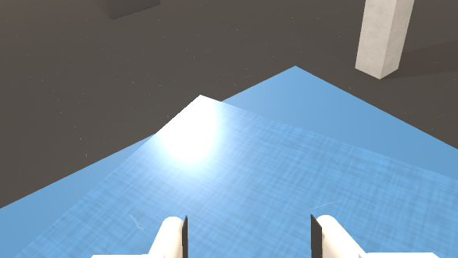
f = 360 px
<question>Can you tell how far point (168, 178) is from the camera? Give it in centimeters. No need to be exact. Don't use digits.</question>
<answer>thirty-one centimetres</answer>
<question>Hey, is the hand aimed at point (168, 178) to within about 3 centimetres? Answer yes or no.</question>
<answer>no</answer>
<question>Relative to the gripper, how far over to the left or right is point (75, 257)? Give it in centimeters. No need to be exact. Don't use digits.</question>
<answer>left: twelve centimetres</answer>
